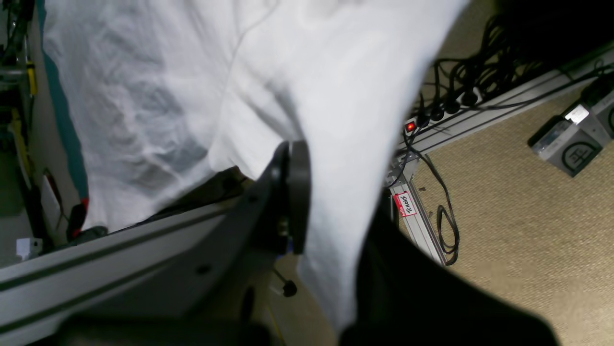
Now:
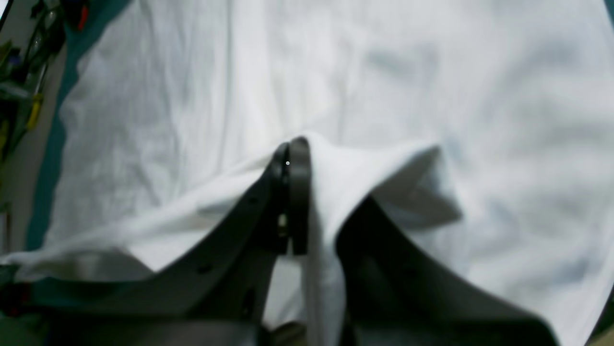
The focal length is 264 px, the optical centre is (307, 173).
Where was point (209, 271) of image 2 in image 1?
on the gripper
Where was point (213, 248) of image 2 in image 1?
on the gripper
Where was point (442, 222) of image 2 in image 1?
out of view
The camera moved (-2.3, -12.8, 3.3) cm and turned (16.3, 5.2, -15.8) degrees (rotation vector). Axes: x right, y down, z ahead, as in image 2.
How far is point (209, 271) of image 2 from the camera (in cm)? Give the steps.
Same point in image 1: it moves with the camera, so can't triangulate
Depth ≈ 5.8 cm
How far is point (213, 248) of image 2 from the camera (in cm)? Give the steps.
Same point in image 1: it moves with the camera, so can't triangulate
Depth ≈ 6.4 cm
